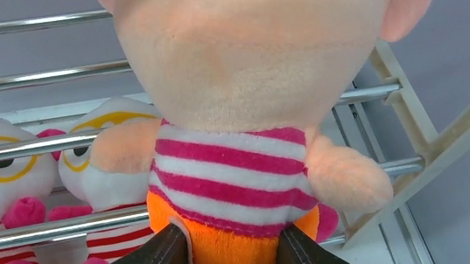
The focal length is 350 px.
Q: As seen from the camera, a string stretched from the metal rail at pixel (21, 25) to the gripper would run in which direction, left or right?
A: right
Q: Splitting the image with a vertical line between the metal rail at pixel (21, 25) and the toy at pixel (243, 56), is the toy at pixel (243, 56) in the right or left part?
A: right
Q: In a depth map from this camera where larger values mean farther, would the metal rail at pixel (21, 25) have a larger value than the toy at pixel (243, 56)?
A: yes
